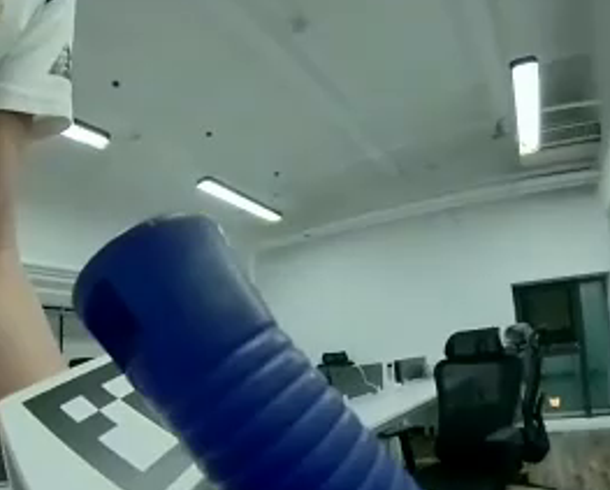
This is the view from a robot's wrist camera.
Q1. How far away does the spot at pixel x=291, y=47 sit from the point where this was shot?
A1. 2.91 m

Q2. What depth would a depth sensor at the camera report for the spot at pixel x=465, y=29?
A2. 2.58 m

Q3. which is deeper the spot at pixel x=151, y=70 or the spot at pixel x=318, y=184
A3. the spot at pixel x=318, y=184

